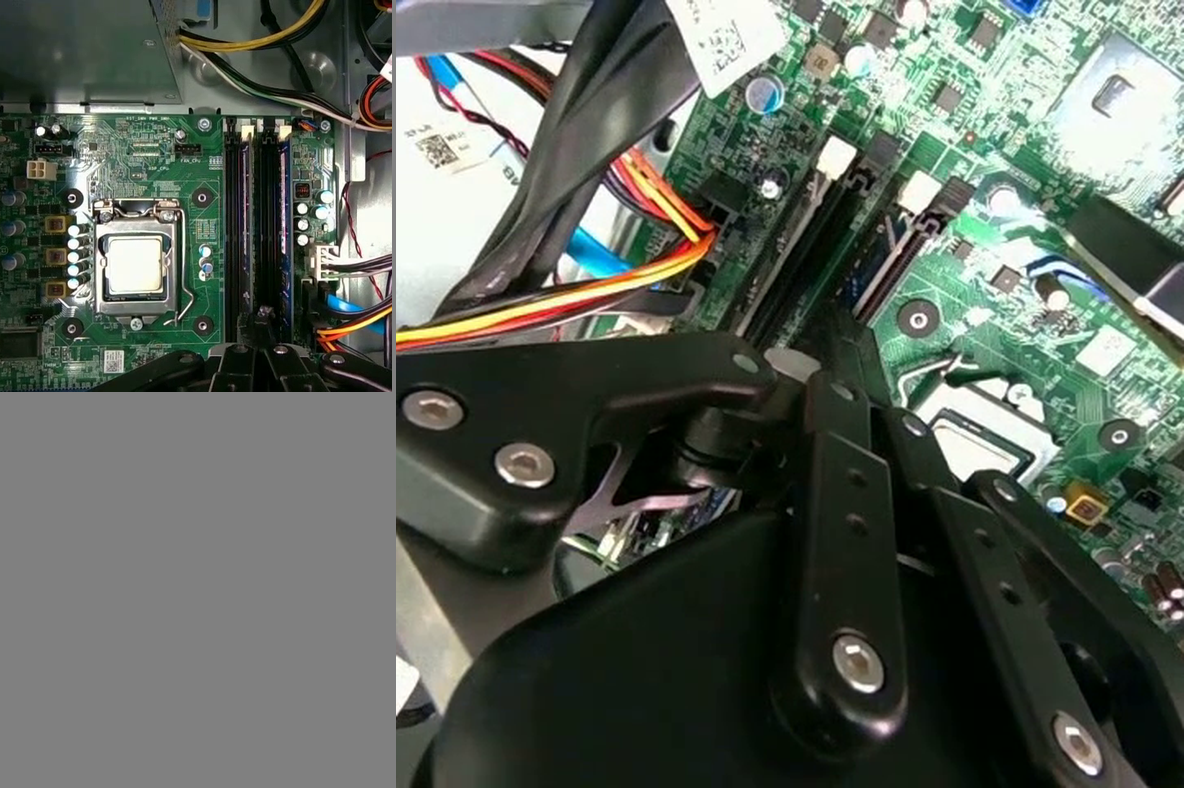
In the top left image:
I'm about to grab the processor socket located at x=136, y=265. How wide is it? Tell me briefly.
I'd put it at 3.1 cm.

